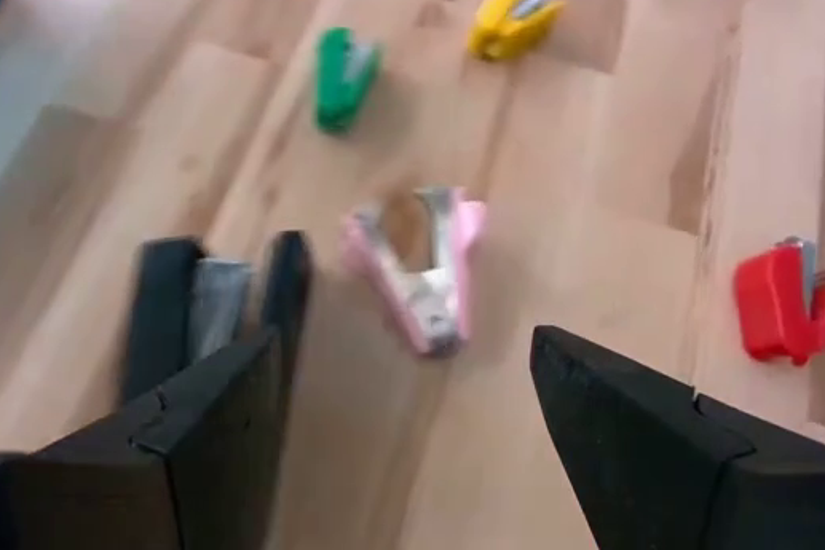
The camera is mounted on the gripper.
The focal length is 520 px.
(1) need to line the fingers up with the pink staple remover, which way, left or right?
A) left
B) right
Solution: B
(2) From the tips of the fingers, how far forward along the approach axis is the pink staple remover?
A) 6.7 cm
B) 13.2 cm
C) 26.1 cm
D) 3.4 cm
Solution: A
